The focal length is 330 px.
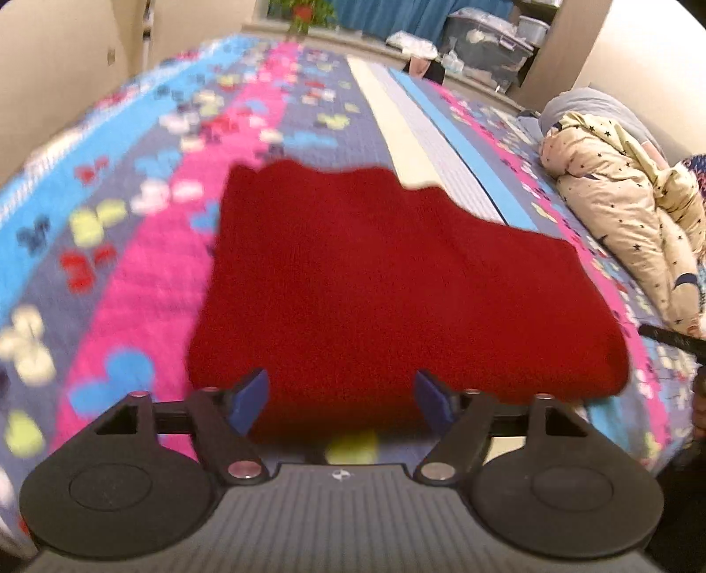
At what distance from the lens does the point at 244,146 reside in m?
0.446

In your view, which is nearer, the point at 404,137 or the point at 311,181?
the point at 311,181

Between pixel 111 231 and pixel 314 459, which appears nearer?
pixel 314 459

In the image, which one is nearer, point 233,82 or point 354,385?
point 354,385

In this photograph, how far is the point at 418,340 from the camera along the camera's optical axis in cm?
24.5

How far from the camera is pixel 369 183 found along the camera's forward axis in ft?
1.244

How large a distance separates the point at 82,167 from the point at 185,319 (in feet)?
1.012

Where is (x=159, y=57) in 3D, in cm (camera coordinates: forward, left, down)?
(138.4, 112.8, -146.0)

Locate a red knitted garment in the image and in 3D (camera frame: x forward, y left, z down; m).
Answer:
(375,282), at (0.274, -0.027, -0.010)

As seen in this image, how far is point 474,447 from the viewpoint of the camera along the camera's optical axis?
6.7cm

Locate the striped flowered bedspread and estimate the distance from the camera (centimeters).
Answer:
[146,273], 25.5 centimeters

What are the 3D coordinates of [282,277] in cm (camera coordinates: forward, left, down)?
(25.5, 4.8, -1.3)

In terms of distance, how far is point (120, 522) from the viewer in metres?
0.037

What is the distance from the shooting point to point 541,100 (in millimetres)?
1776

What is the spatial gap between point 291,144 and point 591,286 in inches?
20.22

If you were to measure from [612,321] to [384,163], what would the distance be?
17.28 inches

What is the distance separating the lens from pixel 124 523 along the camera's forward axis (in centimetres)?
3.7

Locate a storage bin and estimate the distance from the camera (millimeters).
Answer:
[485,44], 1575 millimeters

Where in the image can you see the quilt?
[626,206]

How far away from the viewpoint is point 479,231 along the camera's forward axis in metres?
0.395

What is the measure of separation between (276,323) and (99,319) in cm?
15.1
